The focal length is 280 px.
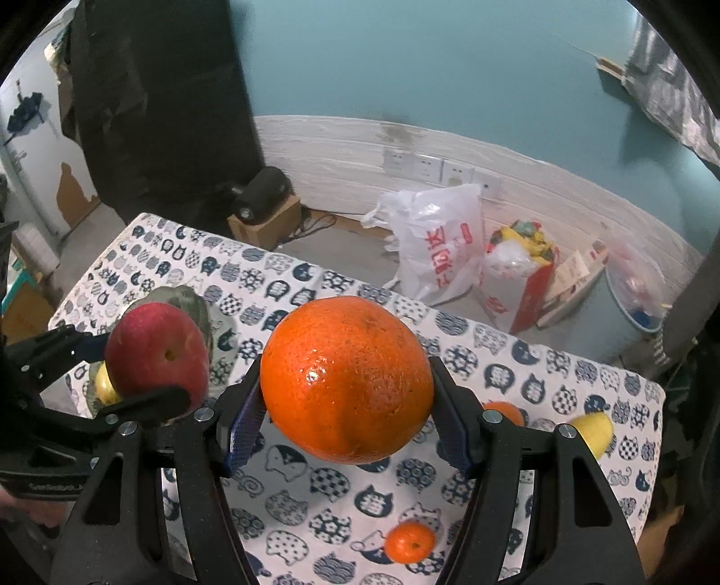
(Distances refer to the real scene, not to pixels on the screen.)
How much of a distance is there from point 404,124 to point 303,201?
1.738 feet

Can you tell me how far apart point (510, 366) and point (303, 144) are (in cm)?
87.5

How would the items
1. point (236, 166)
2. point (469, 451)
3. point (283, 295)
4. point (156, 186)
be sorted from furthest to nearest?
point (236, 166), point (156, 186), point (283, 295), point (469, 451)

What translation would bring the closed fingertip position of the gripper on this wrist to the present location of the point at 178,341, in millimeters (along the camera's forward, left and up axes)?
(9, 100, 7)

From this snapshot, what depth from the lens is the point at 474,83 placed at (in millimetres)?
459

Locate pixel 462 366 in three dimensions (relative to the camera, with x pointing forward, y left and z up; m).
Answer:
(0.285, -0.129, -0.084)

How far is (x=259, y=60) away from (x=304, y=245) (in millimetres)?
693

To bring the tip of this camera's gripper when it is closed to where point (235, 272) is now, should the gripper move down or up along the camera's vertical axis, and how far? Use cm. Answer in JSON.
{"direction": "up", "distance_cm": 6.6}

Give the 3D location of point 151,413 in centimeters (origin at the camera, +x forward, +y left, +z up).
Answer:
(10.1, 9.6, -6.0)

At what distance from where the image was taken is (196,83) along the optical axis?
56.1 cm

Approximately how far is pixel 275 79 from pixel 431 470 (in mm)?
1017

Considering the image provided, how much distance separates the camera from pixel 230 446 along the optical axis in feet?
0.21

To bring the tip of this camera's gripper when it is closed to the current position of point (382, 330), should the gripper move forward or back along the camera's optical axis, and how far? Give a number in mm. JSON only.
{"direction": "back", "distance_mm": 38}

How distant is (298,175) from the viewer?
0.95 m

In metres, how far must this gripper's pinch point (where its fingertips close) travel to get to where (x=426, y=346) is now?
0.20

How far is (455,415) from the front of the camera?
2.91 inches

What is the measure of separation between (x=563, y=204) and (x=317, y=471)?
78.3cm

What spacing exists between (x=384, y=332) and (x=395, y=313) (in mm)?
242

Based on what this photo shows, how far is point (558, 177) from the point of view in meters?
0.50

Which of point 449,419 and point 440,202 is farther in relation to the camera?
point 440,202

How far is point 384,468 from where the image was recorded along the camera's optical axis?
24.0cm

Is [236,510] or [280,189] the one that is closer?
[236,510]

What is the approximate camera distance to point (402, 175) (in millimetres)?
758

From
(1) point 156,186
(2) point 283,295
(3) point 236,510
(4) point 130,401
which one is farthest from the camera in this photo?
(1) point 156,186

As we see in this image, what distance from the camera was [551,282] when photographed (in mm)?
629

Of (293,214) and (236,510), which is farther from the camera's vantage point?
(293,214)

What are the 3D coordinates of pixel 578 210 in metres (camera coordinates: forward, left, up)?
(0.520, -0.605, 0.213)
